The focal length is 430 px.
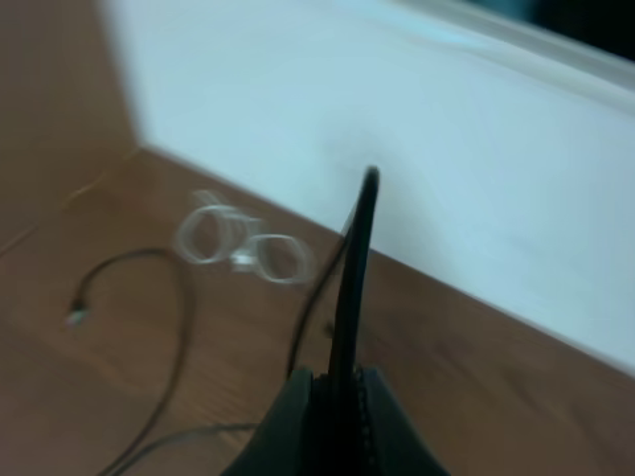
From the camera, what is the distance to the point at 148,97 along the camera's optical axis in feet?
2.381

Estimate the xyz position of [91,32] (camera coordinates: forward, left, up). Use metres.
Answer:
(0.589, 0.304, 0.277)

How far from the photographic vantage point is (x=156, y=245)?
0.661 meters

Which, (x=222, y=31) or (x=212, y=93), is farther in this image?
(x=212, y=93)

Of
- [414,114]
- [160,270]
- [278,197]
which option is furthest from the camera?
[278,197]

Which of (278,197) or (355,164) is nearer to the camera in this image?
(355,164)

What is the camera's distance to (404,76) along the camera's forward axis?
0.477 m

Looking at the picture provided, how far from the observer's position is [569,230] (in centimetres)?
49.2

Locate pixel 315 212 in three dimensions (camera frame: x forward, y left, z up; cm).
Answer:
(70.5, 0.3, 4.2)

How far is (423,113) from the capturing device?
492mm

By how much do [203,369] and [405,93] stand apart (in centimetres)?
42.1

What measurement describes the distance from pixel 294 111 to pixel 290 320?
0.290m

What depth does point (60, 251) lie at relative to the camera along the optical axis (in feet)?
2.084

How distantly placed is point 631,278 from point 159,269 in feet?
2.041

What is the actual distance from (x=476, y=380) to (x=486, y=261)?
166 millimetres

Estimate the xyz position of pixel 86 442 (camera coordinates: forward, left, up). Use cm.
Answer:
(48.9, 25.8, -22.9)

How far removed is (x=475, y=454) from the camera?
1.729ft

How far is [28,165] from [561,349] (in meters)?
0.812

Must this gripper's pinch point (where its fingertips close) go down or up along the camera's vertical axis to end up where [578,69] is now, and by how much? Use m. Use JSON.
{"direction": "up", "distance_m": 0.193}

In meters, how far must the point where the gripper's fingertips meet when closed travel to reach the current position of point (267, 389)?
0.485

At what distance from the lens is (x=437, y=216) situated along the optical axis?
22.92 inches

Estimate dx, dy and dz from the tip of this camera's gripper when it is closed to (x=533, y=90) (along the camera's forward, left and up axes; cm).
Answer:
(32.2, -21.2, 18.1)

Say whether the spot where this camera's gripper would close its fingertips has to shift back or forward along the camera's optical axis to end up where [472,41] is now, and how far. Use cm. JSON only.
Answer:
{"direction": "forward", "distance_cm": 32.4}

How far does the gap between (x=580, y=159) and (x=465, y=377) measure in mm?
324

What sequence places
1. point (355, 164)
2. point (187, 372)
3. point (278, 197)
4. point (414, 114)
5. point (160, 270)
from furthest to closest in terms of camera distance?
point (278, 197) → point (160, 270) → point (355, 164) → point (187, 372) → point (414, 114)

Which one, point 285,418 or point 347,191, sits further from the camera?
point 347,191

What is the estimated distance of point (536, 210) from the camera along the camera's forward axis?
0.498 metres
